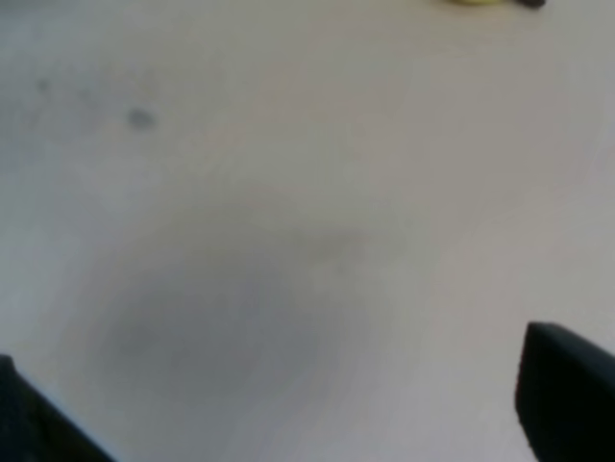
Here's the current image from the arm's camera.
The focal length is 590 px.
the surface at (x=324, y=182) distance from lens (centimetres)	44
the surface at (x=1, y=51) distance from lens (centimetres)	51
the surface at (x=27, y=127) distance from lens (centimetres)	47
